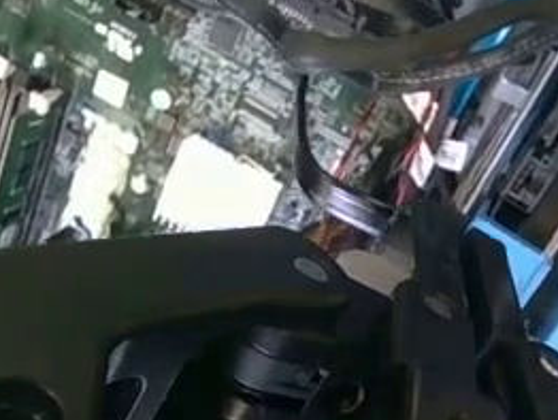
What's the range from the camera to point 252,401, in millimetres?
Looks like 111 mm.
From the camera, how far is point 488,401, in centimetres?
It's roughly 9.9 cm from the lens.
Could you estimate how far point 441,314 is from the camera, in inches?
About 4.6 in from the camera.
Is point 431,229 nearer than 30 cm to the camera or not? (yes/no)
yes
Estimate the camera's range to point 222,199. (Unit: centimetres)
Point 222,199 sits about 36.5 cm away.
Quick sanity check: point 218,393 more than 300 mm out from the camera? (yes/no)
no
